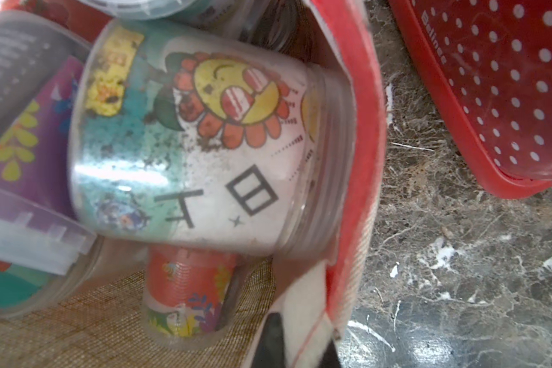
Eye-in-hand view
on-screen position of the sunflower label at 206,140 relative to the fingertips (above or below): above
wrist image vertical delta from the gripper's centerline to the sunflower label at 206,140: 5 centimeters up
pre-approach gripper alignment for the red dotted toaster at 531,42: 12 centimeters to the right and 7 centimeters up
